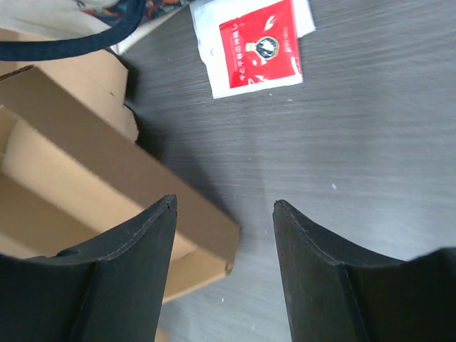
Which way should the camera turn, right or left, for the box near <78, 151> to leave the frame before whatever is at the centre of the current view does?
Right
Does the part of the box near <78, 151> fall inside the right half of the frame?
No
